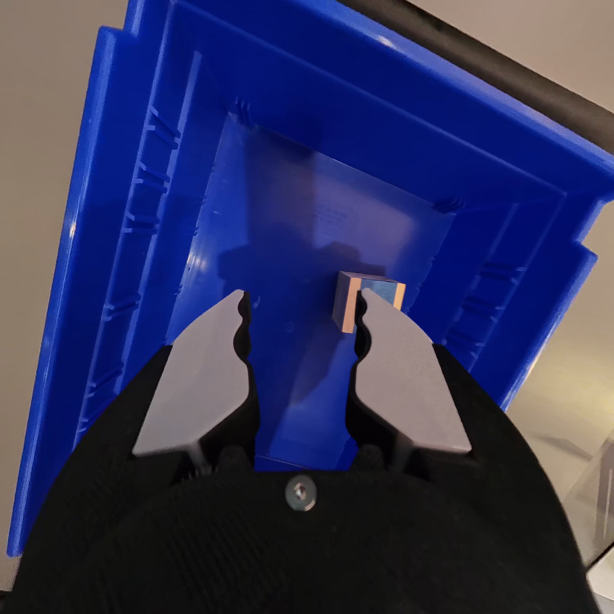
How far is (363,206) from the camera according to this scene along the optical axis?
203 millimetres

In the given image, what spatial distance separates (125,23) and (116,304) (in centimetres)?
11.4

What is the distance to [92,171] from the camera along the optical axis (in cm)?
9.9

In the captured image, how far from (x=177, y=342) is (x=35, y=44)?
0.744 feet

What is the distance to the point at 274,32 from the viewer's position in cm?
10.5

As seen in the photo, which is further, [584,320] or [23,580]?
[584,320]

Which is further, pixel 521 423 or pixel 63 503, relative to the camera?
pixel 521 423

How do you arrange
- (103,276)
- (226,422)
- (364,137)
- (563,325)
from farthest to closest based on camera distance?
(563,325) → (364,137) → (103,276) → (226,422)

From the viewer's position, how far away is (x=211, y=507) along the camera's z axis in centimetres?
4.8

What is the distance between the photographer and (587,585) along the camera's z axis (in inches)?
1.70

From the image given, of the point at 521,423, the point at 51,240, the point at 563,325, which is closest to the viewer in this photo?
the point at 51,240

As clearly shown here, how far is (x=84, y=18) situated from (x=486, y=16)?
260 mm

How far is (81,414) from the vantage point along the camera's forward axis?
145mm

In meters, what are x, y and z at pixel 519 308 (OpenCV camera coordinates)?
(0.113, 0.001, 0.143)

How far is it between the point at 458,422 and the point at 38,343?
0.289 metres

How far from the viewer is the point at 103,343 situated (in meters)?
0.140

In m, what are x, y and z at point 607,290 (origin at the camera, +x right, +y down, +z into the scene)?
(0.268, -0.015, 0.240)

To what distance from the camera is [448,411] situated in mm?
70

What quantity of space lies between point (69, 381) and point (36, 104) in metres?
0.184

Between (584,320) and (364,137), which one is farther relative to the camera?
(584,320)

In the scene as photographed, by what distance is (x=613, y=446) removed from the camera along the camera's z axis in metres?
0.326

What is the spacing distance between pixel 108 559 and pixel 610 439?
0.500m

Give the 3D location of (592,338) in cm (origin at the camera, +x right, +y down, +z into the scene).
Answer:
(26.7, 2.9, 25.1)
